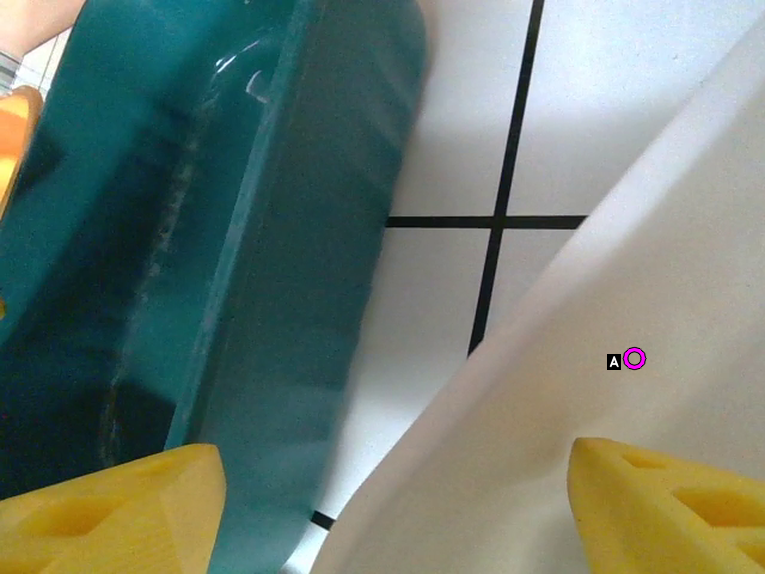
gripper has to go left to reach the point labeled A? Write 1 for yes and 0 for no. 0
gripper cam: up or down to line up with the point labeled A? Shift up, then it points at the point labeled A.
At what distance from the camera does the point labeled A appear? That's 0.11 meters.
